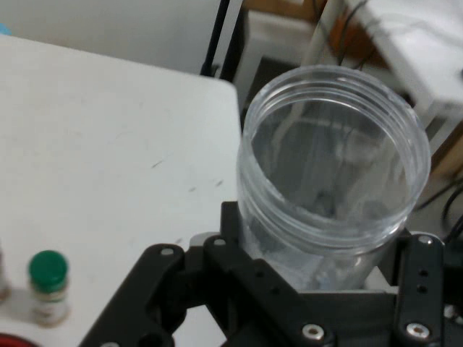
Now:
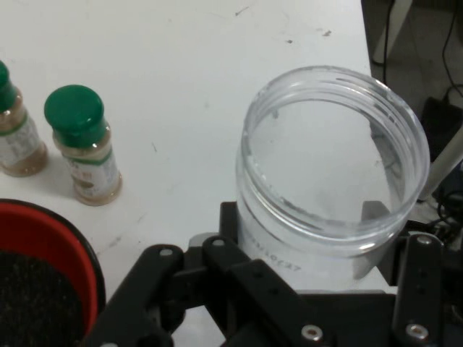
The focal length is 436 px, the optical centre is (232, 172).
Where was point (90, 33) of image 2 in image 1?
[40, 182]
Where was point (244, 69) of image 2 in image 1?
[160, 210]
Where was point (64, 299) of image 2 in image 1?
out of view
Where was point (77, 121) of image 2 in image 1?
[52, 278]
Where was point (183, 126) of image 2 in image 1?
[115, 259]
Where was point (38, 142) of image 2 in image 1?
[6, 281]
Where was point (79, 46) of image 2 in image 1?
[31, 194]
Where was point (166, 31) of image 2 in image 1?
[100, 179]
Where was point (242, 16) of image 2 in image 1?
[159, 167]
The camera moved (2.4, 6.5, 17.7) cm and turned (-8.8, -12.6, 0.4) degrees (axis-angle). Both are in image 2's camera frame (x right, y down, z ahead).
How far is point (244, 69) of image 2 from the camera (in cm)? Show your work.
In image 1: (160, 210)
Lens distortion: small
Without the rotation = (160, 210) rotated by (8.8, 12.6, -0.4) degrees = (257, 143)
Disparity in y = 143 - 69 = 74 px
Pixels from centre = 143 - 172 = -29 px
Depth = (focal length * move down - pixels from centre * move ahead) / disparity = (436 * 6.5 - (-29) * 17.7) / 74 = (2834 - (-513.3)) / 74 = 3347.3 / 74 = 45.2 cm
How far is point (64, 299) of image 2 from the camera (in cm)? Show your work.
In image 1: out of view, so can't triangulate
Depth: about 29.7 cm
